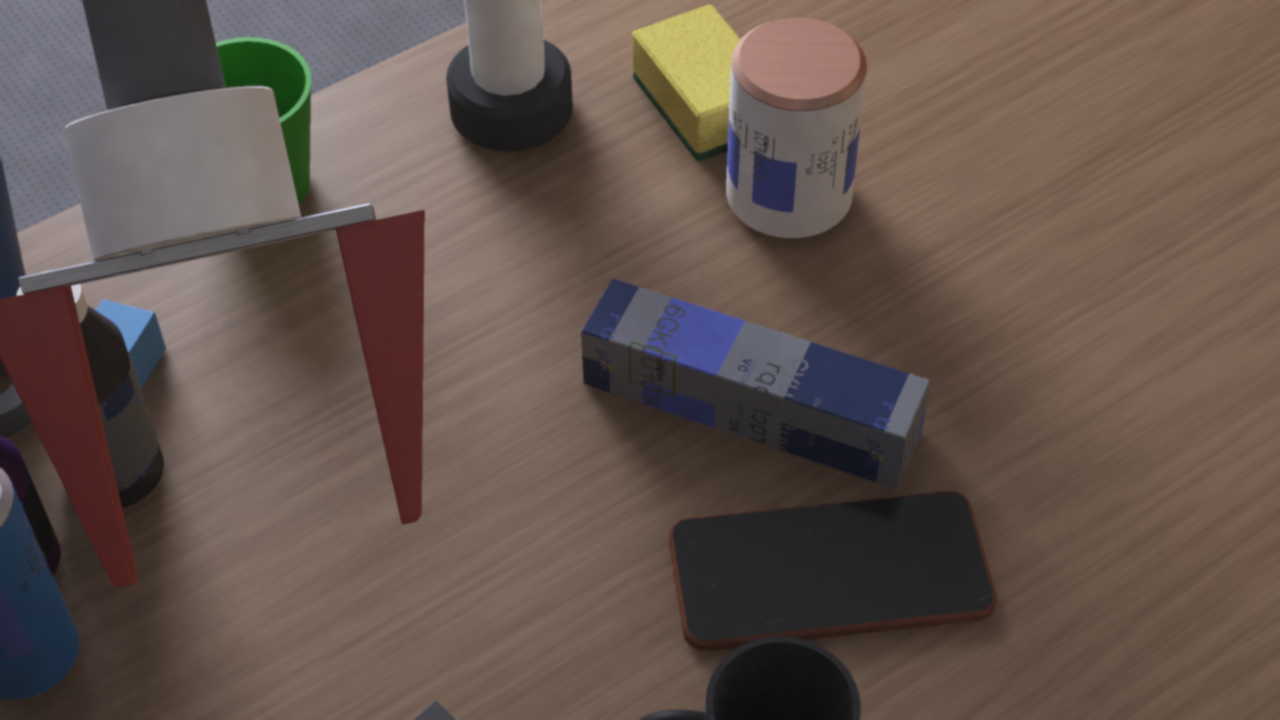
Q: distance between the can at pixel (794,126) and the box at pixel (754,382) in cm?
14.8
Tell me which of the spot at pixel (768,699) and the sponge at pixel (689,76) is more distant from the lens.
sponge at pixel (689,76)
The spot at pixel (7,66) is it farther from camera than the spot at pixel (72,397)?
yes
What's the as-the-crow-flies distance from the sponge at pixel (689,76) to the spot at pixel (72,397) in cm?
55.8
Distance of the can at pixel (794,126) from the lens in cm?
104.5
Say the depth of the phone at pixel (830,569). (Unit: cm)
96.8
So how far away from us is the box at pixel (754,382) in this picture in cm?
99.6
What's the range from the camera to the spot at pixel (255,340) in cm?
107.5
